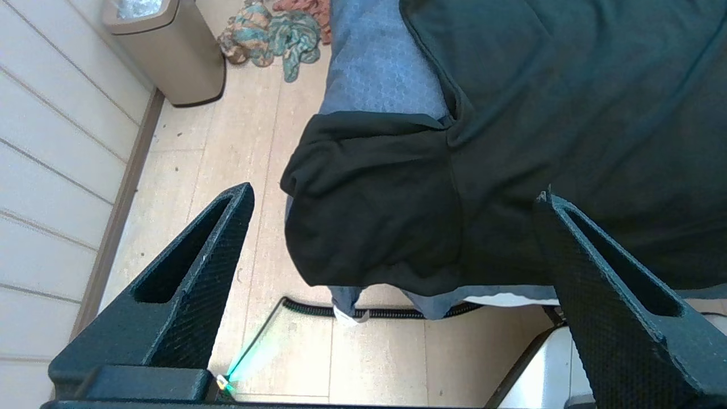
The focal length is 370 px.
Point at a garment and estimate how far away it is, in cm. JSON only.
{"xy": [584, 81], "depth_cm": 28.3}
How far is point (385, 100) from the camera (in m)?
0.32
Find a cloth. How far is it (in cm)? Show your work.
Location: (261, 36)
Opposite edges: (228, 24), (319, 55)
Span in the image = √((319 - 228)² + (55 - 24)²) = 96 px
True span ≈ 31.4 cm
Depth = focal length · true span / span in the image = 370 · 31.4 / 96 = 121.0 cm
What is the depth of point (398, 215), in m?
0.32
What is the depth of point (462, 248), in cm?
34.6
